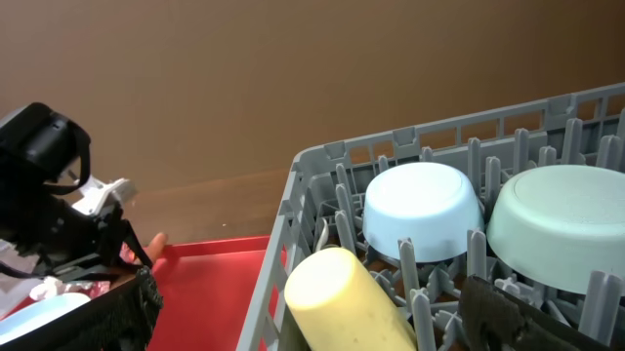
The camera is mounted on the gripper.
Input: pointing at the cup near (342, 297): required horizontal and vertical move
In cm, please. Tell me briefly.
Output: Roughly 2.0 cm to the right and 8.2 cm down.
